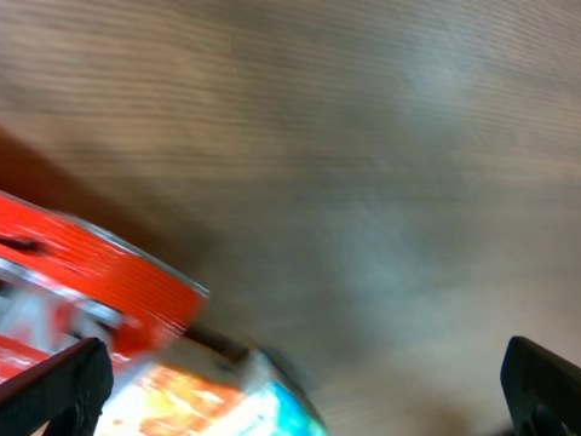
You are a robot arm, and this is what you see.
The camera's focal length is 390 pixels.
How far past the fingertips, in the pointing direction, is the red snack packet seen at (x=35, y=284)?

about 0.023 metres

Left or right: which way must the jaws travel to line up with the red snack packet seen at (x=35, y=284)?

left

